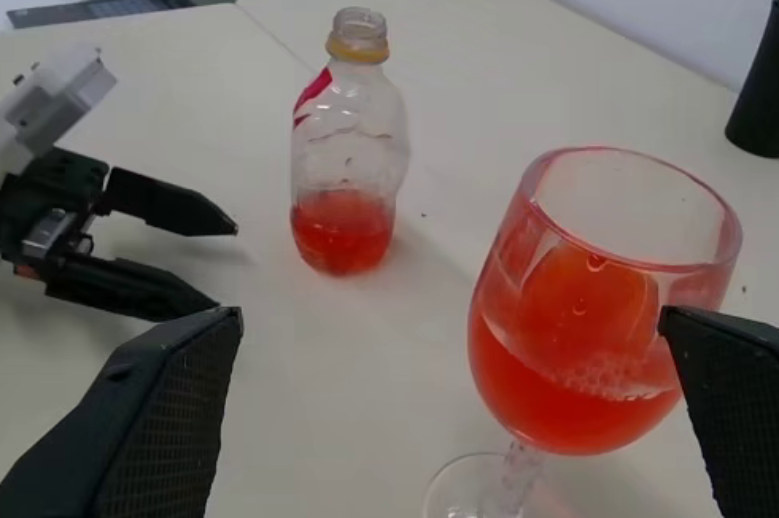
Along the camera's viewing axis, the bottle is 0.315 m out.
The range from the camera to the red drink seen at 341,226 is 0.347 m.
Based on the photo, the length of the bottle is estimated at 0.147 m.
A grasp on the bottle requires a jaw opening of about 0.062 m.
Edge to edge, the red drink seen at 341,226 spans 0.057 m.
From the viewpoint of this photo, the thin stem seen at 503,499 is 0.275 m away.
